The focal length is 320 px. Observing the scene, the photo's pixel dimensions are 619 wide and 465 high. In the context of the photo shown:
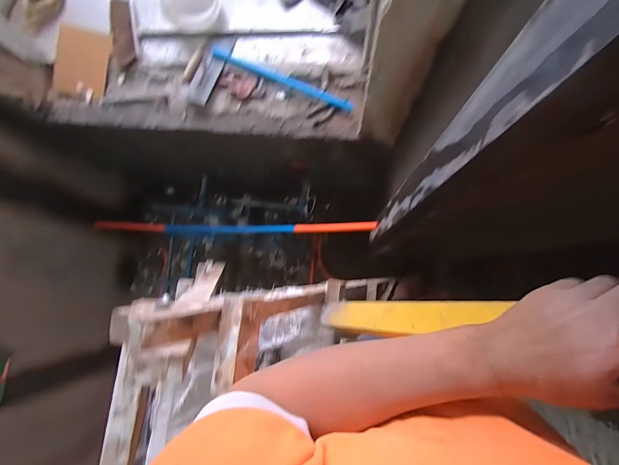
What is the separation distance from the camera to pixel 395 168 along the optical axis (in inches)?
42.43

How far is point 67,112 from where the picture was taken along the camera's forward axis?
115.5 cm

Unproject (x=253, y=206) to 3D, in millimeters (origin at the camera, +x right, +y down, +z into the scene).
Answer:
(-340, -160, 1910)

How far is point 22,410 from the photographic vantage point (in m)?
1.26

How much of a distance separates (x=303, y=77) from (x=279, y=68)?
0.09 metres

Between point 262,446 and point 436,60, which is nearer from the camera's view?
point 262,446

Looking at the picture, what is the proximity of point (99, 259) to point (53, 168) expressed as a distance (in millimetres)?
503

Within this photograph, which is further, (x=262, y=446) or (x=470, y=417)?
(x=470, y=417)

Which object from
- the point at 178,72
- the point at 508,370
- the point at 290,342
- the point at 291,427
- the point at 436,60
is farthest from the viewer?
the point at 178,72

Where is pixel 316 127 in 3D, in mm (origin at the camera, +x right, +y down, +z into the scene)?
(25, -359, 1077)

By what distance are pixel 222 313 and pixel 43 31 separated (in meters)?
1.54

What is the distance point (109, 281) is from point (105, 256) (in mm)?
138

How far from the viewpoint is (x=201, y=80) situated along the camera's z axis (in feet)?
3.51

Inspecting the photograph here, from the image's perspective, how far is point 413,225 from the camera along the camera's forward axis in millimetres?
1004

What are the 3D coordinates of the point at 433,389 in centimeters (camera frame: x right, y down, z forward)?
(10.5, 13.3, 26.8)

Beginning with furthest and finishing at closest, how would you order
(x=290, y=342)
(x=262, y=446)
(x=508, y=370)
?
(x=290, y=342) > (x=508, y=370) > (x=262, y=446)

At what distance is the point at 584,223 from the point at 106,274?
6.561ft

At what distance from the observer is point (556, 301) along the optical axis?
10.30 inches

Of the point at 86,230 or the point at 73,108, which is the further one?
the point at 86,230

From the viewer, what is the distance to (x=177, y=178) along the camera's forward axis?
192.0cm

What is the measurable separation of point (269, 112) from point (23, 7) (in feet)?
3.40

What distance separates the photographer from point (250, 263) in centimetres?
191.8

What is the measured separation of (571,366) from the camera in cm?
23.5
